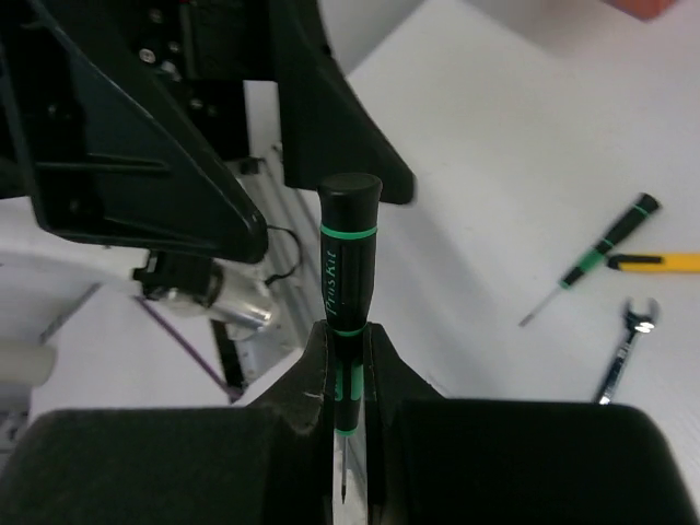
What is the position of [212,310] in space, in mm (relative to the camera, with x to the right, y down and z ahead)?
(-164, 51, 494)

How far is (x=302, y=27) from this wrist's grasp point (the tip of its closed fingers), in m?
0.13

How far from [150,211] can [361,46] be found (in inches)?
26.62

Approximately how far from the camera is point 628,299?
0.34m

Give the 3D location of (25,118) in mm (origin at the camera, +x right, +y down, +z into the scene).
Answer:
(-95, -42, 123)

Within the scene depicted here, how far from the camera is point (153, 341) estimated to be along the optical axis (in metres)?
0.68

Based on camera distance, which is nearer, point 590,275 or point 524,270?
point 590,275

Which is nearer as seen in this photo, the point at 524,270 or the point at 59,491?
the point at 59,491

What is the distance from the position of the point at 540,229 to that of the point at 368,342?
0.33 metres

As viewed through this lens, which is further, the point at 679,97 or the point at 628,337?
the point at 679,97

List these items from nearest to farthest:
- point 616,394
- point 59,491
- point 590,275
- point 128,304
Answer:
point 59,491 < point 616,394 < point 590,275 < point 128,304

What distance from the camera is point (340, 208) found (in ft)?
0.32

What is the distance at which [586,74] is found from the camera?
0.43 metres

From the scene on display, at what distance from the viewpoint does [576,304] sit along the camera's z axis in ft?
1.18

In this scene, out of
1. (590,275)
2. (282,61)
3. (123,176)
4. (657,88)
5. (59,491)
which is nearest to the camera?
(59,491)

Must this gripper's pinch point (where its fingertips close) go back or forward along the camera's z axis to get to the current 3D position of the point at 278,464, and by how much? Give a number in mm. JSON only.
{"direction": "back", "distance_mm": 107}

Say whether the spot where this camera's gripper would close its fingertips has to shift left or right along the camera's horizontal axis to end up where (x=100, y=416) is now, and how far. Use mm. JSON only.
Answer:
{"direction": "left", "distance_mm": 19}

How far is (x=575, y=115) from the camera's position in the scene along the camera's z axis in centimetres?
42.5

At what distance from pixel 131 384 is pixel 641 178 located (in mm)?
723

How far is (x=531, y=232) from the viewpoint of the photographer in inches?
15.93

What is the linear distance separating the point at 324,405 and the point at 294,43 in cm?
16.1

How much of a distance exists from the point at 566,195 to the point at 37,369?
0.96 metres

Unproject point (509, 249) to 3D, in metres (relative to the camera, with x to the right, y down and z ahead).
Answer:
(0.147, -0.015, 0.410)

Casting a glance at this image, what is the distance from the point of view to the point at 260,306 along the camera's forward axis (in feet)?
1.74

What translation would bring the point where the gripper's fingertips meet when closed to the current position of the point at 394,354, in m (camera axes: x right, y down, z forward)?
(0.012, 0.000, -0.038)

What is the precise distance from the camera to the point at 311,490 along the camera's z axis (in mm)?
59

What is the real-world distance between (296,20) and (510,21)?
44.0 centimetres
